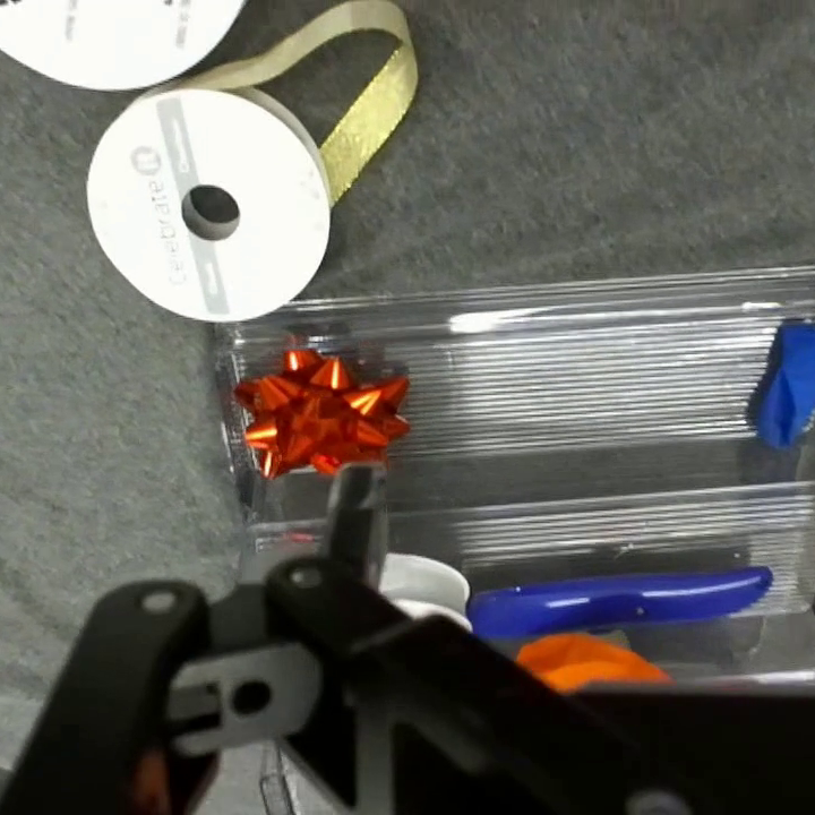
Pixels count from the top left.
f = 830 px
Input: Were the white spool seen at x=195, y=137 exchanged with an item placed at the very middle of the picture, in which direction, right or left, would the white spool be carried?
Output: right
Input: Does the right half of the photo contain less or more of the white spool than the left half?
Output: less
